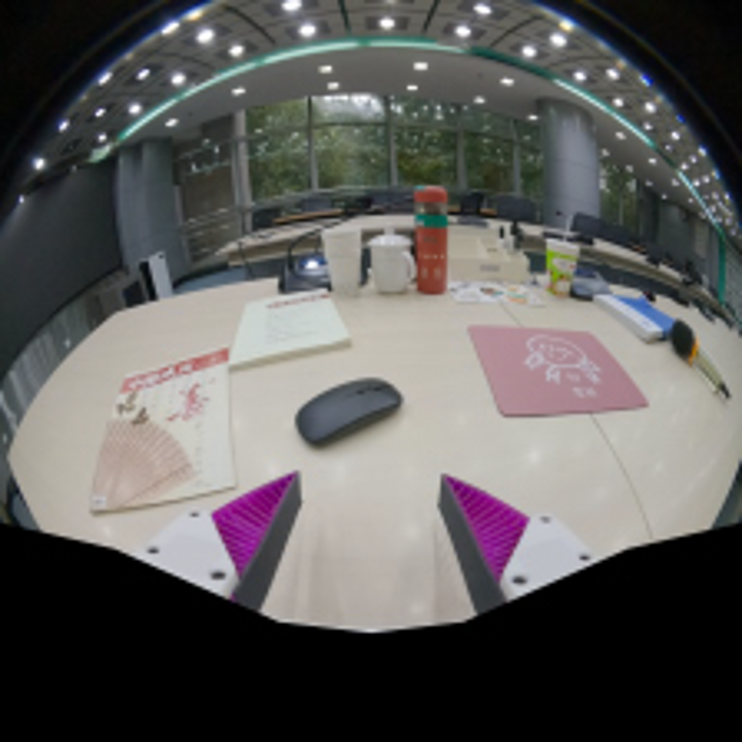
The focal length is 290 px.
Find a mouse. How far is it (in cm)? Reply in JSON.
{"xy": [342, 412], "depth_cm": 27.3}
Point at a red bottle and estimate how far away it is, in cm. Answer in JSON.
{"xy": [432, 203], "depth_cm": 47.6}
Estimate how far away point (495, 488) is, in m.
0.21
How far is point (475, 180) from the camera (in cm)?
443.2
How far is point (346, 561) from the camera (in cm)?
17.3
